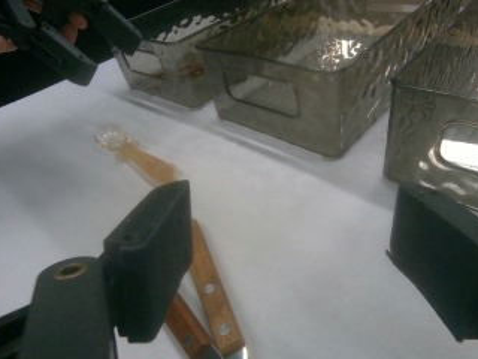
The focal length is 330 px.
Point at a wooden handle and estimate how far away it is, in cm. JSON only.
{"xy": [224, 325], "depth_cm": 16.6}
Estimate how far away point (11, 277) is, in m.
0.23
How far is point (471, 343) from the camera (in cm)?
15.3
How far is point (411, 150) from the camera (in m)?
0.21
